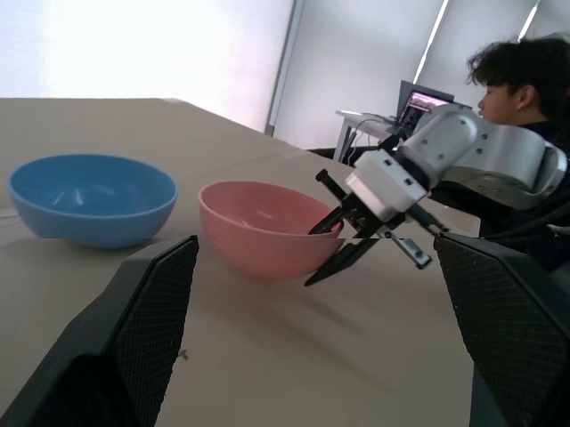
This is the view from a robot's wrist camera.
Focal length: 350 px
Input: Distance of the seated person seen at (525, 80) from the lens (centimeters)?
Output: about 87.8 cm
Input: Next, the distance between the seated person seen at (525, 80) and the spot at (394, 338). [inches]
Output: about 35.2 in
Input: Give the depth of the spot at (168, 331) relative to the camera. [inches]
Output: about 3.1 in
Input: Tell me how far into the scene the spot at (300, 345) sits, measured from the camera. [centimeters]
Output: about 26.8 cm
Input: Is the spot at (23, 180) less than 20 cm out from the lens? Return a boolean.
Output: false
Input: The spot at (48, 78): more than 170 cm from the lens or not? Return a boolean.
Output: false
